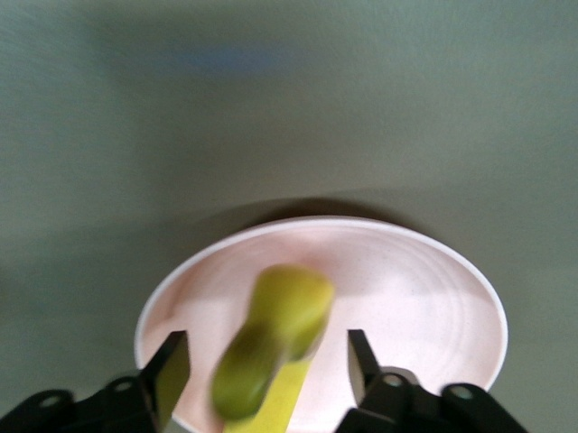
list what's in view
pale pink plate, blurry yellow-green object, black gripper fingers, grey-green surface
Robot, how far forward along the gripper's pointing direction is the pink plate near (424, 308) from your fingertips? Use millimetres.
15 mm
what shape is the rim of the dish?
round, looks oval at this angle
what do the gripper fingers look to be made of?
They look like black plastic or metal, with screws or bolts in them.
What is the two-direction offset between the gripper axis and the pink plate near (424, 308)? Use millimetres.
80 mm right; 12 mm up
